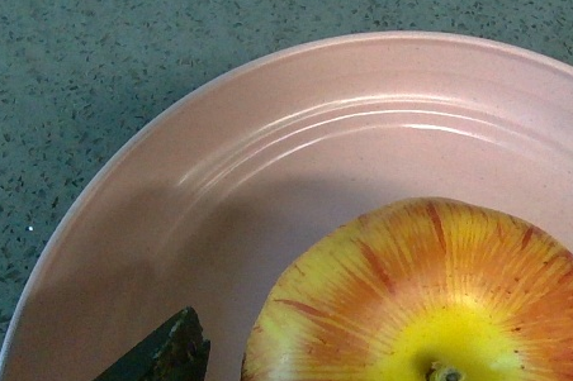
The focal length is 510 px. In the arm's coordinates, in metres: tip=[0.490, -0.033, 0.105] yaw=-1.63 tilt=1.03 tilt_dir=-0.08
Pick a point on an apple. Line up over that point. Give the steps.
Apple: at (446, 372)
Where the gripper would land: (403, 315)
Offset right in the picture: about 0.003 m
Offset up in the picture: about -0.016 m
Picture right, in the arm's axes = (cos(yaw), sin(yaw)) = (cos(-1.63), sin(-1.63)) = (-0.059, -0.998)
Picture up, in the arm's axes = (-sin(yaw), cos(yaw)) = (0.998, -0.059)
Move = offset right * picture right + offset up * picture up = 0.003 * (-0.059, -0.998) + (-0.016) * (0.998, -0.059) = (-0.016, -0.002) m
Goal = tip + move = (0.490, -0.033) + (-0.016, -0.002) = (0.474, -0.035) m
Length of the move = sqrt((-0.016)^2 + (-0.002)^2) = 0.016 m
Lined up already (within 0.02 m)? 0.016 < 0.02, so yes
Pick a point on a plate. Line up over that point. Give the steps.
Plate: at (336, 138)
Where the gripper would land: (403, 315)
Offset right in the picture: about -0.015 m
Offset up in the picture: about 0.065 m
Picture right, in the arm's axes = (cos(yaw), sin(yaw)) = (cos(-1.63), sin(-1.63)) = (-0.059, -0.998)
Picture up, in the arm's axes = (-sin(yaw), cos(yaw)) = (0.998, -0.059)
Move = offset right * picture right + offset up * picture up = -0.015 * (-0.059, -0.998) + 0.065 * (0.998, -0.059) = (0.066, 0.011) m
Goal = tip + move = (0.490, -0.033) + (0.066, 0.011) = (0.556, -0.022) m
Length of the move = sqrt(0.066^2 + 0.011^2) = 0.067 m
Lined up already (within 0.02 m)? 0.067 >= 0.02, so no
